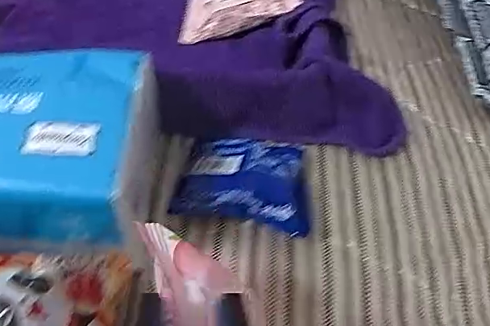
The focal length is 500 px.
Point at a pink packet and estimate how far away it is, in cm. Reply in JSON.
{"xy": [238, 6], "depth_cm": 29.9}
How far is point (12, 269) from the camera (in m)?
0.157
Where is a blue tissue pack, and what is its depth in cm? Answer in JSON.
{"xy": [234, 177], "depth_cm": 21.7}
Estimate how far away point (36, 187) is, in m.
0.166
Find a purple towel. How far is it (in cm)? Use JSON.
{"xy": [284, 79], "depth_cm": 22.9}
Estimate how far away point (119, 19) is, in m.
0.333
